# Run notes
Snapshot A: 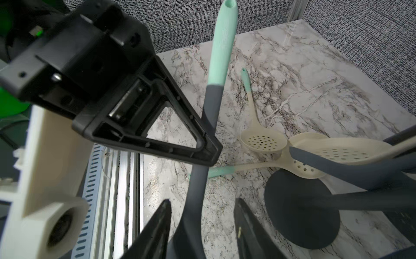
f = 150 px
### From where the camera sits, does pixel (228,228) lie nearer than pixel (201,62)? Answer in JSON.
{"value": true}

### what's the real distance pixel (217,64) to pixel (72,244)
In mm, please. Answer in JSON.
{"value_mm": 180}

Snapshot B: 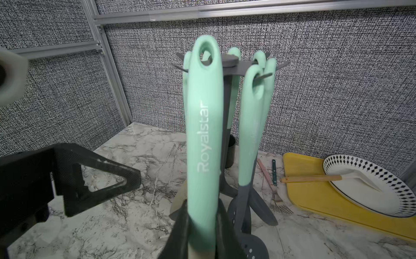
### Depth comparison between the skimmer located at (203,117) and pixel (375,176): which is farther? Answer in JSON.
{"value": "pixel (375,176)"}

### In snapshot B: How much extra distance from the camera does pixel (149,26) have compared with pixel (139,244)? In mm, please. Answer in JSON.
{"value_mm": 211}

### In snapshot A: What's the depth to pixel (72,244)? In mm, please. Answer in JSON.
{"value_mm": 117}

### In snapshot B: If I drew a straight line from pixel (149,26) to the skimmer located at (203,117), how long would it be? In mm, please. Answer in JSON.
{"value_mm": 669}

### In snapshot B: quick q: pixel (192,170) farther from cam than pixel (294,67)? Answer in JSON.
{"value": false}

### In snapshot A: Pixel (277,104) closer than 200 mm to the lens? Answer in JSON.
{"value": false}

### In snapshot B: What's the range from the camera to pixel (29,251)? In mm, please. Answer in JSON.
{"value_mm": 374}

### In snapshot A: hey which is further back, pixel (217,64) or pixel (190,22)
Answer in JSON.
{"value": "pixel (190,22)"}

